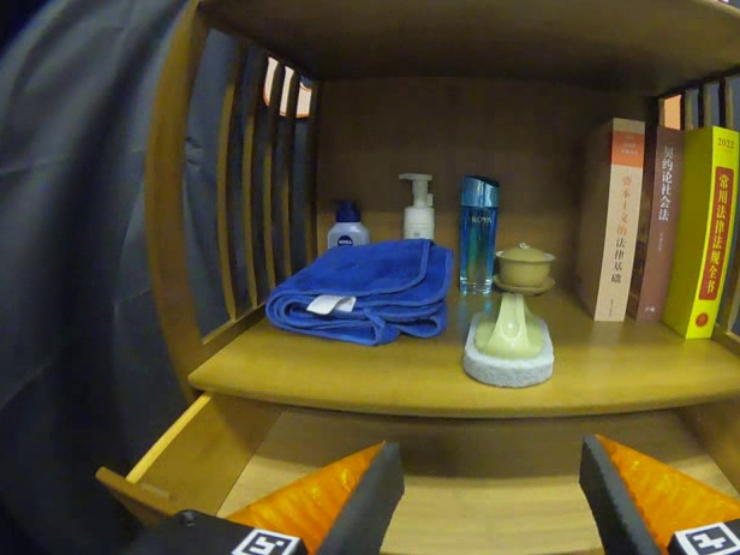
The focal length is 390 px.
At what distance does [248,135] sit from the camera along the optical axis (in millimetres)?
408

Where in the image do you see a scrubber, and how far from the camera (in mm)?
(508, 345), 287 mm

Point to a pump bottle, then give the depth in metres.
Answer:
[417, 207], 0.556 metres

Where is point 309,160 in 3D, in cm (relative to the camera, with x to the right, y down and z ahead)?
(-10.4, -20.6, 58.8)

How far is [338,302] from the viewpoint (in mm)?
394

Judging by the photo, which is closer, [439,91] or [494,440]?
[494,440]

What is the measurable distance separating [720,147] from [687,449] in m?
0.392

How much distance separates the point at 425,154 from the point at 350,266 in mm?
260

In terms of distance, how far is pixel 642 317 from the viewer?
15.46 inches

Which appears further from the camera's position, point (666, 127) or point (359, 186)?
point (359, 186)

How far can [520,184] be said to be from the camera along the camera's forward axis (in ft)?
1.795

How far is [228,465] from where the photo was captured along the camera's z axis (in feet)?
1.081

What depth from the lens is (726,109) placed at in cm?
26.7

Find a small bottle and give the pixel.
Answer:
[347, 226]

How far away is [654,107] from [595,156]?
196mm

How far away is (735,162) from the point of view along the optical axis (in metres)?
0.261

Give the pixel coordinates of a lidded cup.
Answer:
(526, 266)

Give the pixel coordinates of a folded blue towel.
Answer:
(363,291)

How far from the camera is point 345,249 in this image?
50.8 cm

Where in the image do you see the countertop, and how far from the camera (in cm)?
(619, 369), 28.7 cm

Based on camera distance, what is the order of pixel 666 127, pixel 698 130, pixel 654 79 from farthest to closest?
pixel 654 79, pixel 666 127, pixel 698 130

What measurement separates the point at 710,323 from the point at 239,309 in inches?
21.04

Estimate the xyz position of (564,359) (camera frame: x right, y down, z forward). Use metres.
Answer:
(0.173, 0.087, 0.318)
